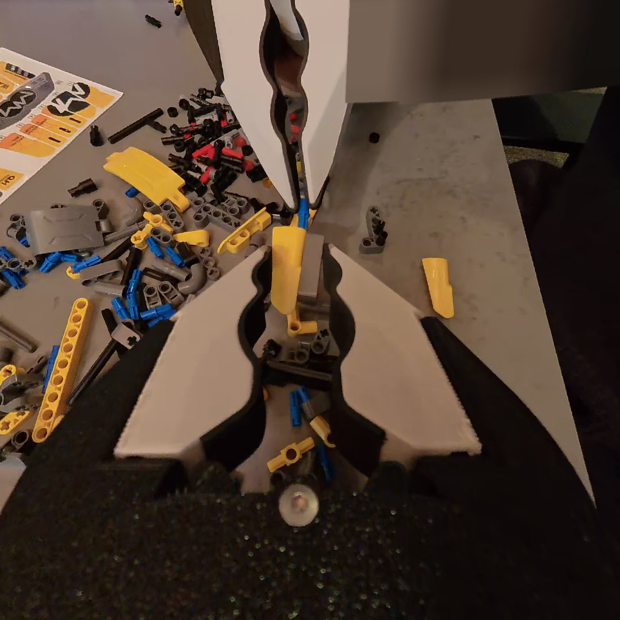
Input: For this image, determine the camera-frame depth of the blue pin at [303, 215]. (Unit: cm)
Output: The z-distance from the camera to the blue pin at [303, 215] is 15.3 cm.
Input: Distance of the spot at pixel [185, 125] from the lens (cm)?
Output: Relative to the camera, the spot at pixel [185, 125] sits at a depth of 25.1 cm.
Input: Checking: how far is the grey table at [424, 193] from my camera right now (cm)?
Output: The grey table at [424, 193] has a depth from the camera of 23.7 cm.
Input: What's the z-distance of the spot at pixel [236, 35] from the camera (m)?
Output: The spot at pixel [236, 35] has a depth from the camera of 0.142 m.
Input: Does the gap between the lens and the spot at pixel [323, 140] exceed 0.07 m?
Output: yes
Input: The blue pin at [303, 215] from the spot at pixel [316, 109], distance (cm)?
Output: A string stretched from the blue pin at [303, 215] to the spot at pixel [316, 109] would measure 4.3 cm.
